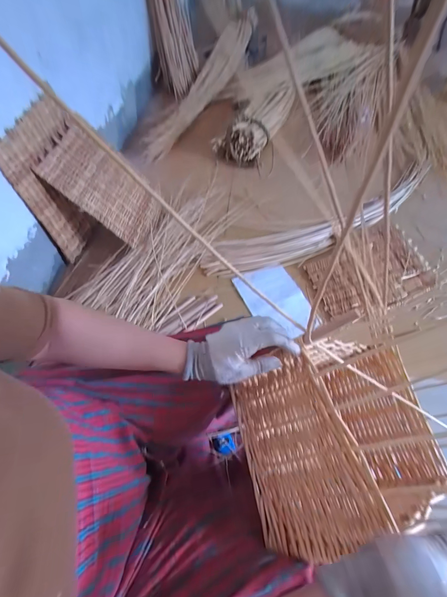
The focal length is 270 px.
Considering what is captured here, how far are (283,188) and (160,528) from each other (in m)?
1.254

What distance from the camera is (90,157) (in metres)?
0.921

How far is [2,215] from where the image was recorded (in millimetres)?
731

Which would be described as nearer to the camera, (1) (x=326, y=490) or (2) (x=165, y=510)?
(1) (x=326, y=490)

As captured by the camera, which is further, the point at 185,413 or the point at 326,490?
the point at 185,413

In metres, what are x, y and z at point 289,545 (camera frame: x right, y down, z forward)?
(0.095, 0.354, 0.386)

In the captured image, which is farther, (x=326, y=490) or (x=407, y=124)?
(x=407, y=124)

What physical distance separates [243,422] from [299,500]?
0.138 meters

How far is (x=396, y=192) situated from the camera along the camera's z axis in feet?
4.225

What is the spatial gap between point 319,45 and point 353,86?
0.337m

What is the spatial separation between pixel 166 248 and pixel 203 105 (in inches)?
38.70

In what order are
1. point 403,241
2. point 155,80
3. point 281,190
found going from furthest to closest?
point 155,80
point 281,190
point 403,241

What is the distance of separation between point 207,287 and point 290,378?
0.648 meters

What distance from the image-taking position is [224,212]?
1142 millimetres

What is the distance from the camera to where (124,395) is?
448 mm

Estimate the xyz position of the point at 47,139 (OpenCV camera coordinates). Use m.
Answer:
(-0.538, -0.486, 0.822)

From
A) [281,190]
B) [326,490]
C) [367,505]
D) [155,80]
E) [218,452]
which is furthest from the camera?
[155,80]

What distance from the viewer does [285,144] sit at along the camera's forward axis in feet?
4.696

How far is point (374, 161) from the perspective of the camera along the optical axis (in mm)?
1556

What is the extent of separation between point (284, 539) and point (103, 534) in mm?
254

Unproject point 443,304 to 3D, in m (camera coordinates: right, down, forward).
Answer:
(0.831, 0.021, 1.017)

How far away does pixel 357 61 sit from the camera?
1.732m

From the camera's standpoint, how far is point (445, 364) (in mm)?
1111
